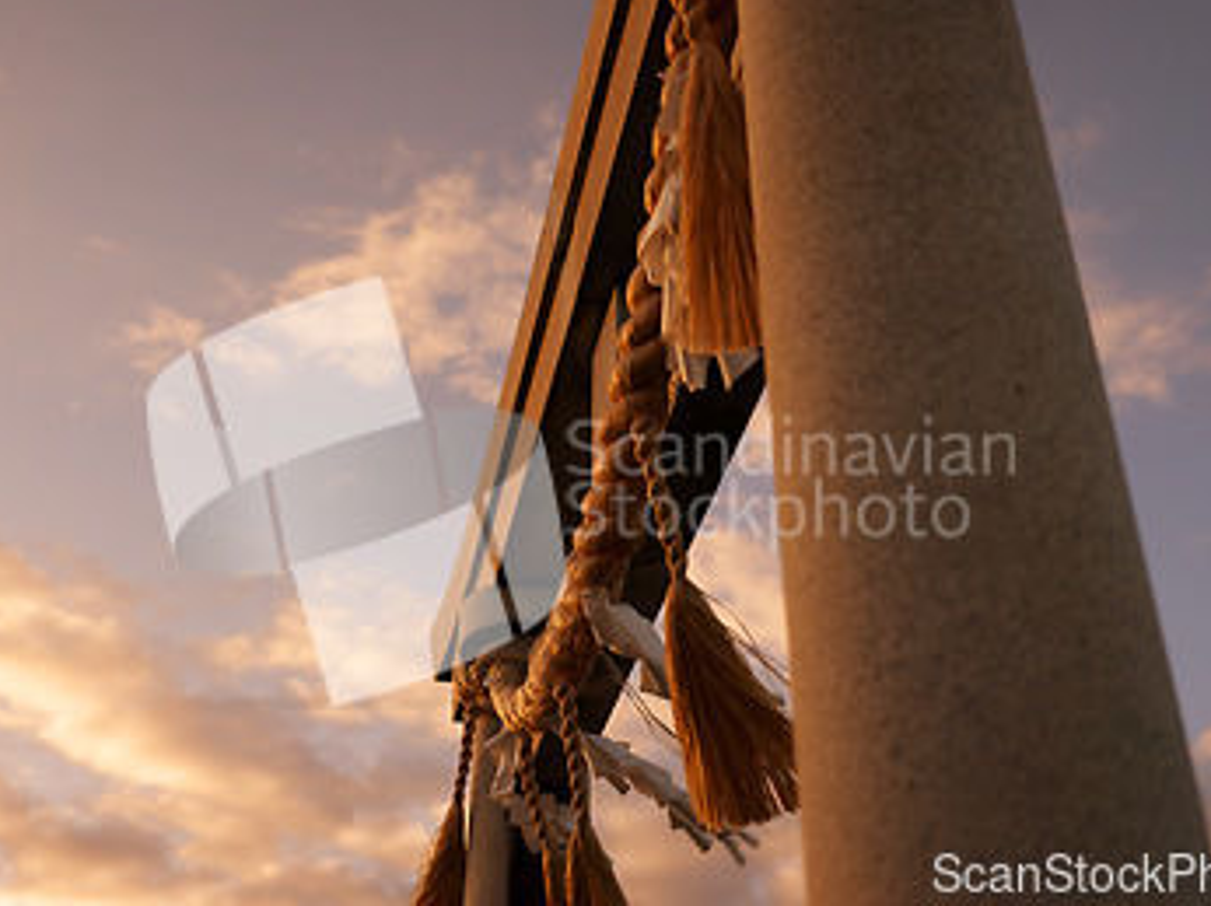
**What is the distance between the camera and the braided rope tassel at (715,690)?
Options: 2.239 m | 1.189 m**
2.239 m

